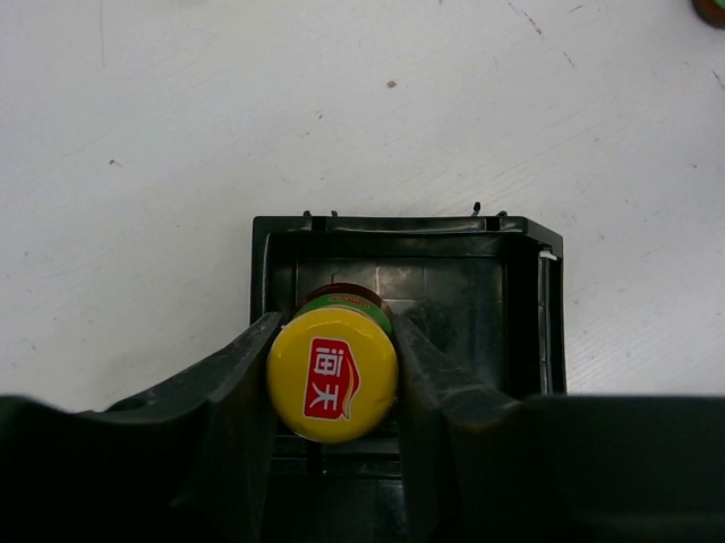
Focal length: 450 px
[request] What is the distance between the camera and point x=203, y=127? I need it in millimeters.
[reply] 319 mm.
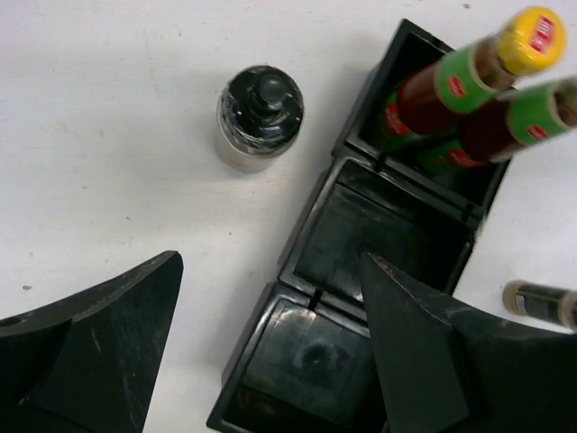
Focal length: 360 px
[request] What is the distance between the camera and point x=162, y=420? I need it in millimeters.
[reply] 331 mm.
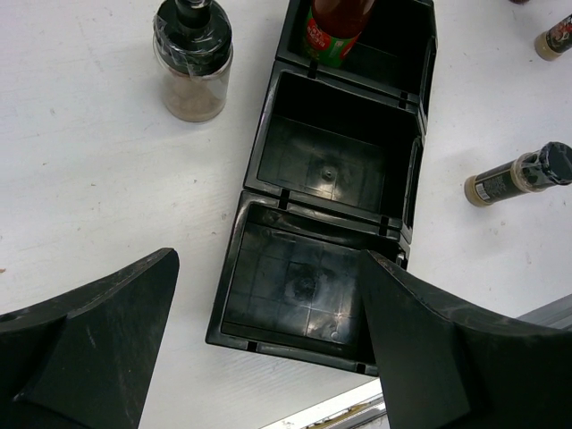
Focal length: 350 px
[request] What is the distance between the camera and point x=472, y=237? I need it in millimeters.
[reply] 406 mm.
